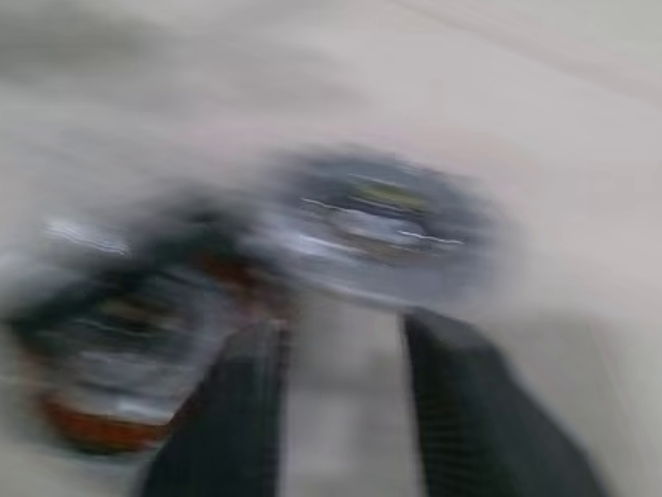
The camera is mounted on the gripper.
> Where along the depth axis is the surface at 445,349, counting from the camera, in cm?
8.2 centimetres
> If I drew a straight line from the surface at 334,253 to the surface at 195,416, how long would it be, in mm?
139 millimetres
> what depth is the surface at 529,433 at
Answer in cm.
6.9 centimetres
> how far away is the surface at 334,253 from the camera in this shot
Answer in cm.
20.6 centimetres
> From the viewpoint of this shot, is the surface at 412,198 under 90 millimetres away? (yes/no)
No
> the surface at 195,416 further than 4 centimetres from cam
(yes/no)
Yes
